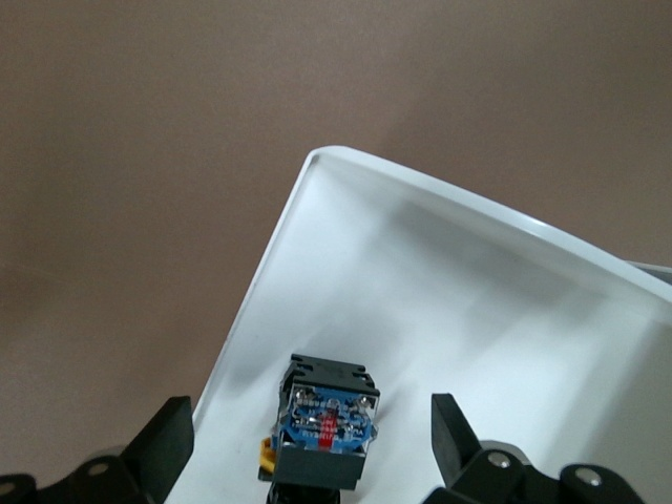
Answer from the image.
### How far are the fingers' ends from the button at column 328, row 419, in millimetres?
21 millimetres

